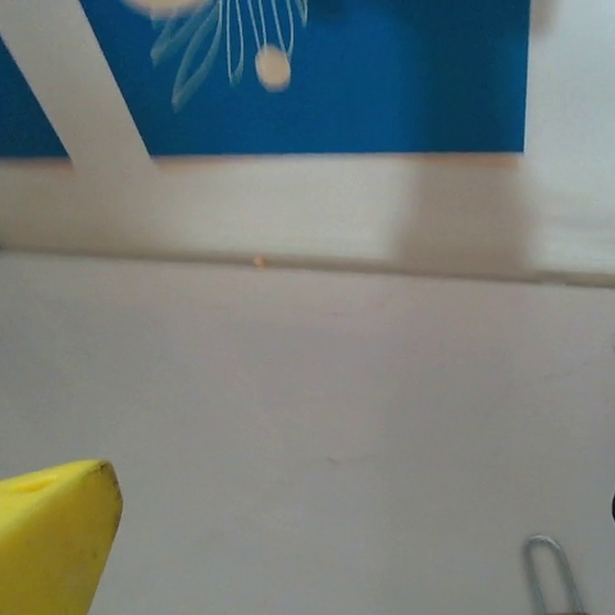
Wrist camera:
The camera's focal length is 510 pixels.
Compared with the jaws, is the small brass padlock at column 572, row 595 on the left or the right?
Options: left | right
right
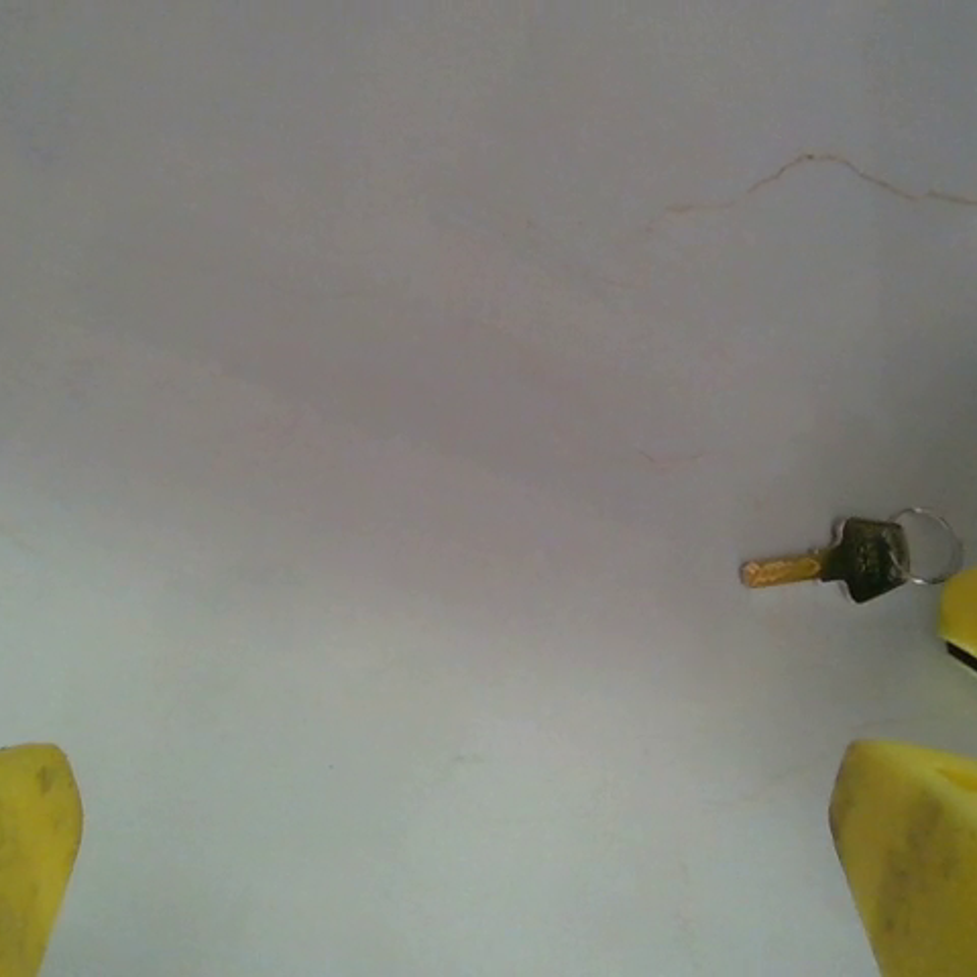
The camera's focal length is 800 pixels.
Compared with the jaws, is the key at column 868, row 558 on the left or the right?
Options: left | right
right
